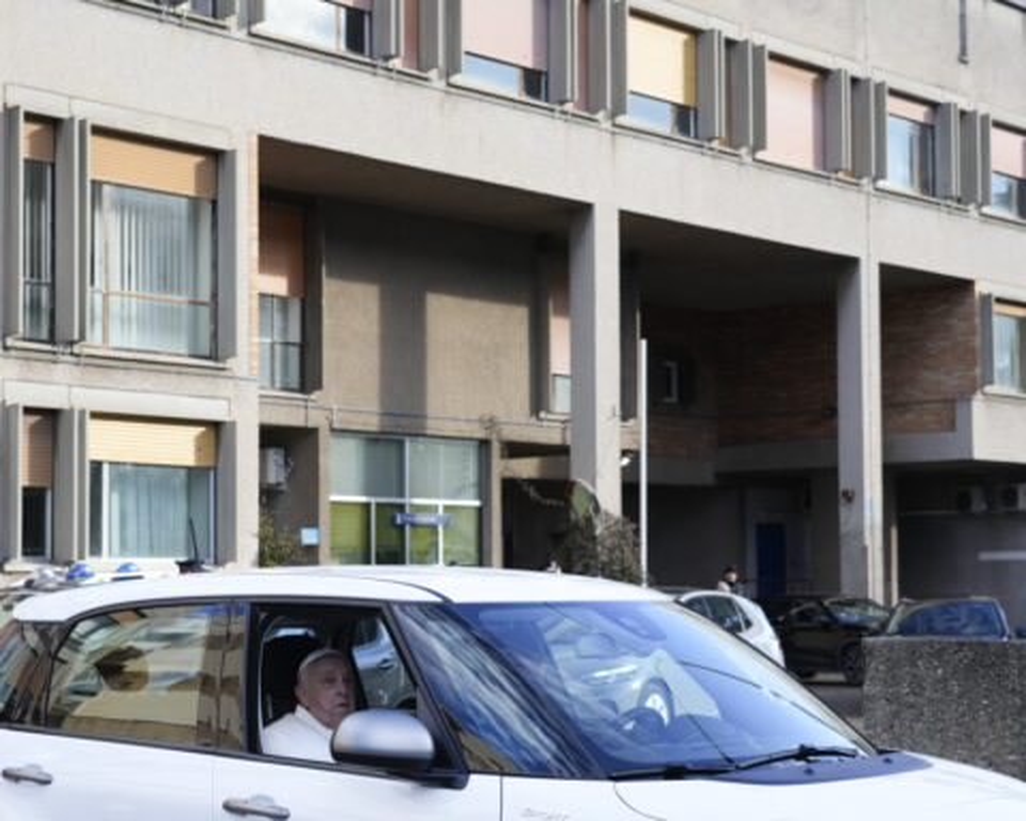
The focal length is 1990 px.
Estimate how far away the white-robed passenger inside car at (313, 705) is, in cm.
565.2
